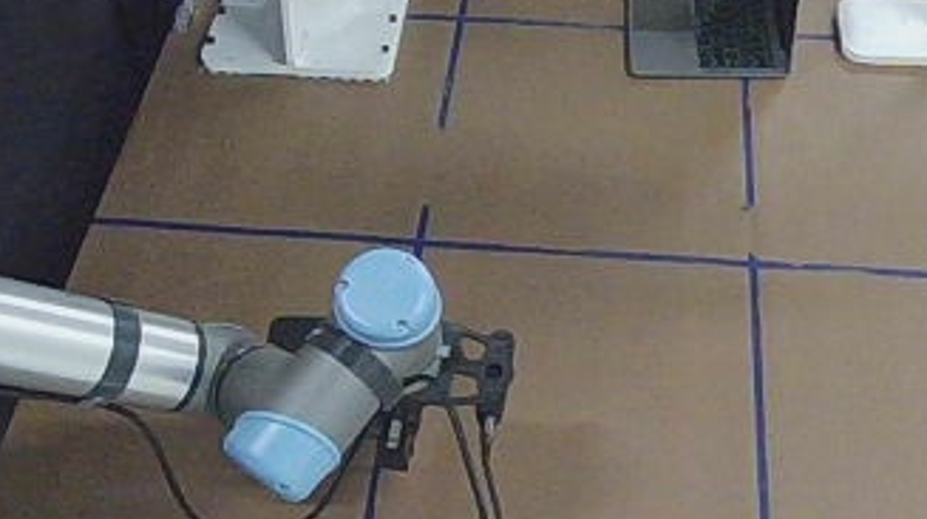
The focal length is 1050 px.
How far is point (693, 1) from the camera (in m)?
1.493
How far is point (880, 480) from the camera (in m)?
1.079
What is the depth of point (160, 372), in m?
0.794
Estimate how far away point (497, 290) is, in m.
1.217
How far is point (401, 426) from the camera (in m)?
0.960
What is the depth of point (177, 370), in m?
0.803
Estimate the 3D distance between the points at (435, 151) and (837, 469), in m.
0.629
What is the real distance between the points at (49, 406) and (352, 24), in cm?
64.6
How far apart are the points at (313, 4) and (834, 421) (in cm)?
86.2
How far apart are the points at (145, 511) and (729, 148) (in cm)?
80.6
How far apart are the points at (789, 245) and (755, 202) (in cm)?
7.2
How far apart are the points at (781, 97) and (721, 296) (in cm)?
33.9
